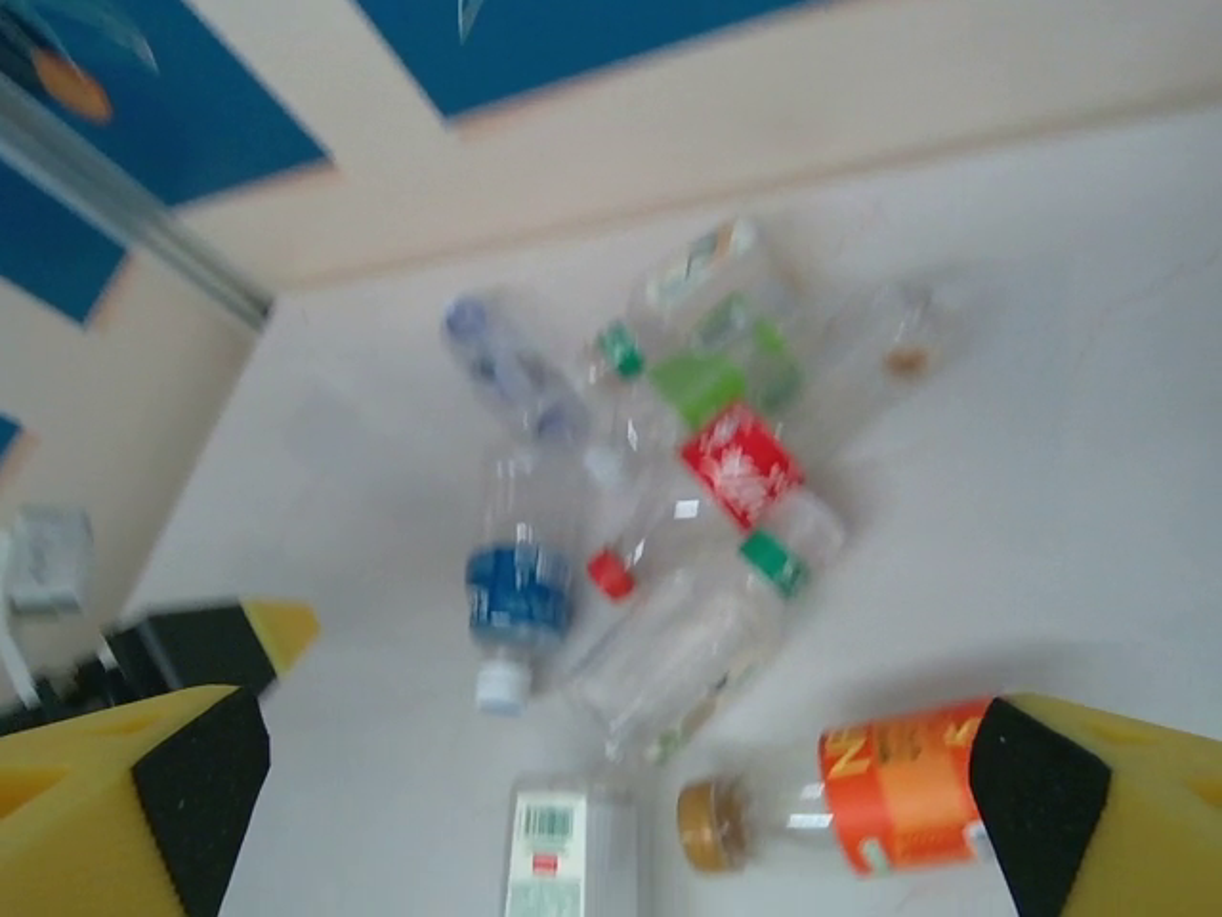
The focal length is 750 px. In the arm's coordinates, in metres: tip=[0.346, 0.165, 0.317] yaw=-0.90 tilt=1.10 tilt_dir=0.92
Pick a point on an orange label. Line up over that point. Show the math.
Orange label: pixel (902, 801)
Spot straight below the gripper: (911, 876)
Gap right in the image ≈ 0.004 m
Gap up in the image ≈ 0.023 m
Image right, in the arm's axes = (cos(yaw), sin(yaw)) = (cos(-0.90), sin(-0.90)) = (0.622, -0.783)
Image up, in the arm's axes = (-sin(yaw), cos(yaw)) = (0.783, 0.622)
Move = gap right · image right + gap up · image up = 0.004 · (0.622, -0.783) + 0.023 · (0.783, 0.622) = (0.020, 0.011) m
New position = tip + move = (0.346, 0.165) + (0.020, 0.011) = (0.366, 0.176) m
Distance to move = √(0.020² + 0.011²) = 0.023 m
Already lined up (within 0.02 m)? 0.023 ≥ 0.02, so no
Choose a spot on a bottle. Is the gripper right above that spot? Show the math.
Bottle: pixel (520, 564)
Spot straight below the gripper: (911, 876)
Gap right in the image ≈ -0.179 m
Gap up in the image ≈ 0.160 m
Image right, in the arm's axes = (cos(yaw), sin(yaw)) = (cos(-0.90), sin(-0.90)) = (0.622, -0.783)
Image up, in the arm's axes = (-sin(yaw), cos(yaw)) = (0.783, 0.622)
Move = gap right · image right + gap up · image up = -0.179 · (0.622, -0.783) + 0.160 · (0.783, 0.622) = (0.014, 0.240) m
New position = tip + move = (0.346, 0.165) + (0.014, 0.240) = (0.360, 0.405) m
Distance to move = √(0.014² + 0.240²) = 0.240 m
Lined up (within 0.02 m)? 0.240 ≥ 0.02, so no
